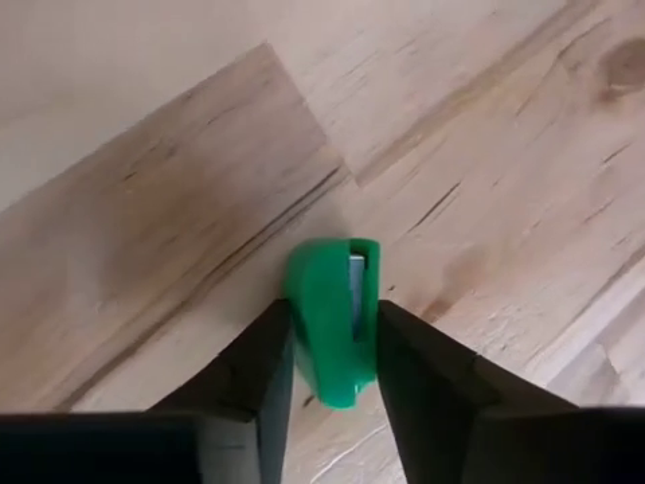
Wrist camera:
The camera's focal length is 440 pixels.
Which of the small green stapler located at [332, 323] and the surface at [561, 235] is at the greater distance from the camera? Answer in a sentence.
The farther one is the surface at [561, 235].
How far does the surface at [585, 104] lie from the point of view of this shot? Tell me briefly.
About 142 millimetres.
Quick one: depth of the surface at [11, 98]? Tell me briefly.
88 millimetres.
Distance of the small green stapler located at [332, 323] relative to the surface at [45, 225]? Tell me briefly.
roughly 67 millimetres
please estimate depth for the surface at [285, 96]
Answer in a sentence.
The surface at [285, 96] sits about 108 millimetres away.
